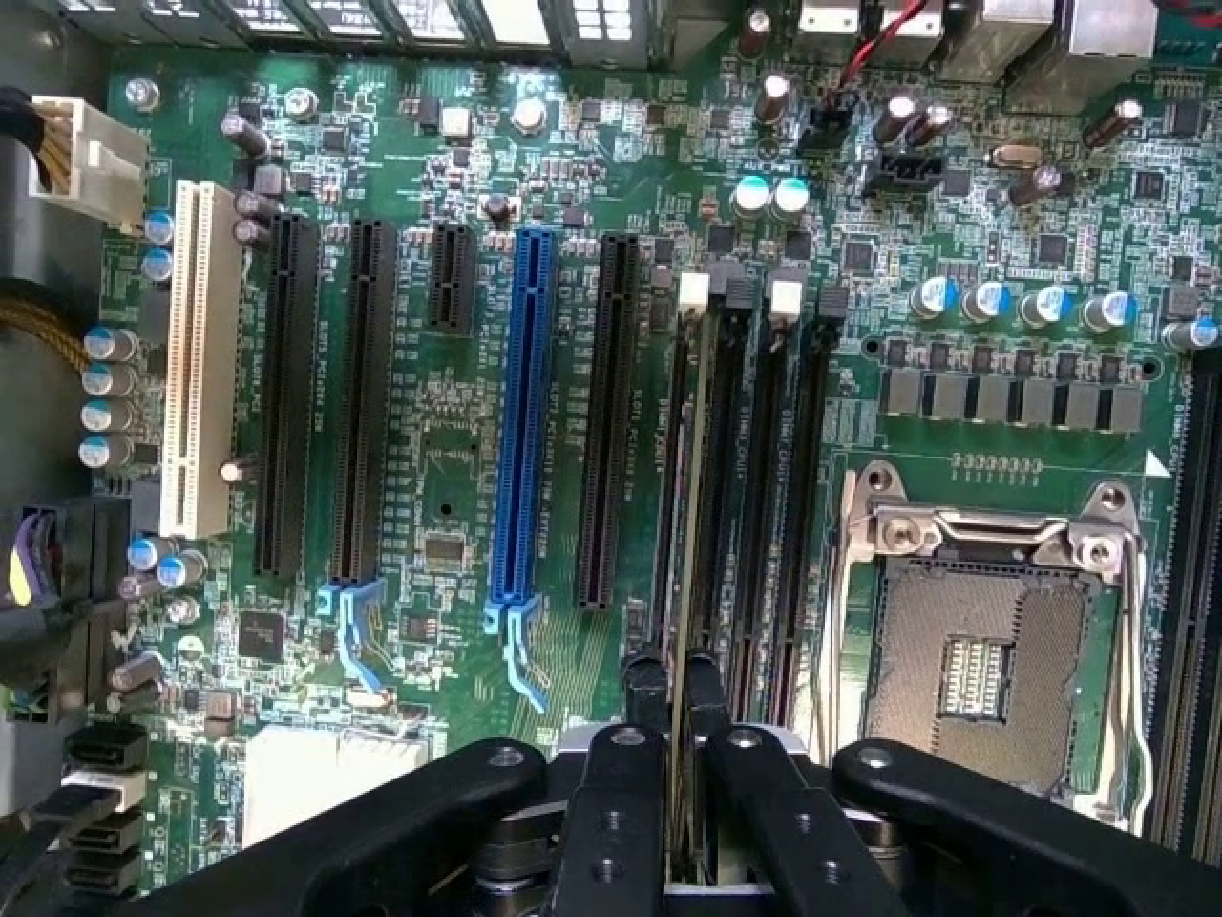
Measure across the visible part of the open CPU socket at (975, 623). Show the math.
True span ≈ 7.6 cm
Edges: (825, 592), (1141, 658)
Span in the image = sqrt((1141 - 825)^2 + (658 - 592)^2) = 323 px
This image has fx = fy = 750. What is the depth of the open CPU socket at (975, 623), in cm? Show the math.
Depth = focal length * true span / span in the image = 750 * 7.6 / 323 = 17.6 cm
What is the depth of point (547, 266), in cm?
17.8
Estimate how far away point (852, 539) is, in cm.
18.4
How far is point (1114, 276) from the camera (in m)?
0.18
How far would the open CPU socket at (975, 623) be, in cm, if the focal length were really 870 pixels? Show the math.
Depth = focal length * true span / span in the image = 870 * 7.6 / 323 = 20.5 cm
